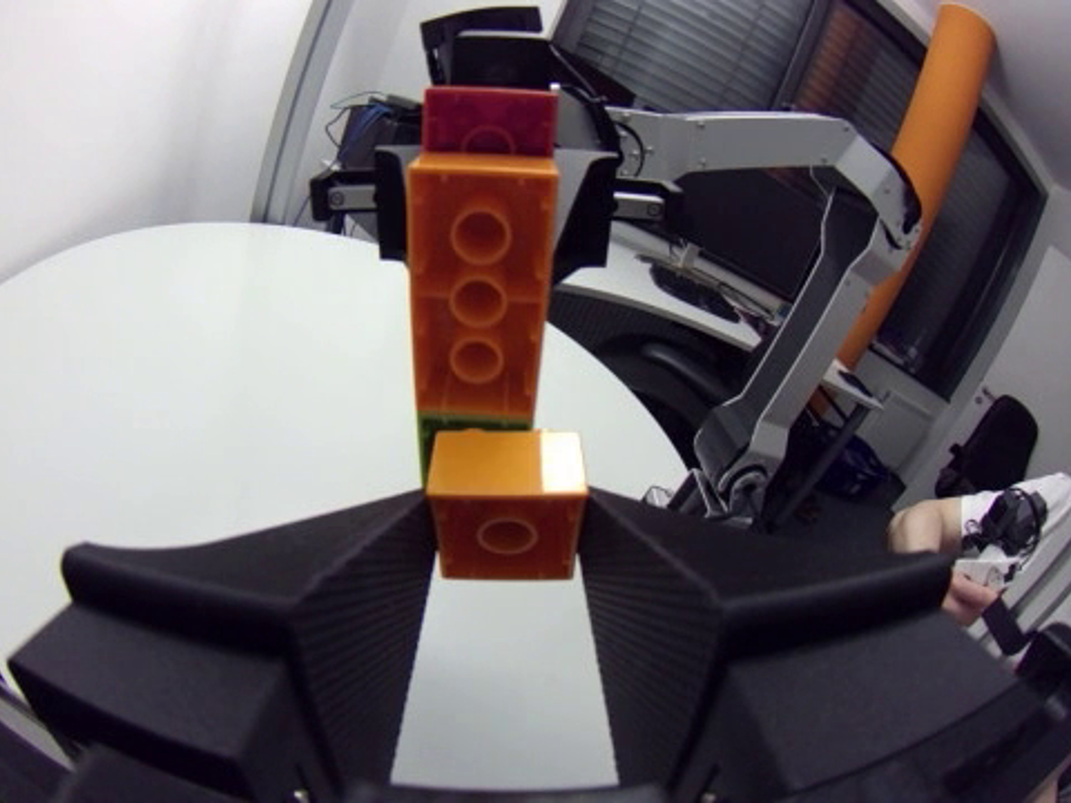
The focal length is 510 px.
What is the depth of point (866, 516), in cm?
220.7
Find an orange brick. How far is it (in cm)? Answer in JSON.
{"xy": [505, 476], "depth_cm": 9.5}
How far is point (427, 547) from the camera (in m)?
0.094
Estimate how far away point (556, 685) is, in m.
0.330
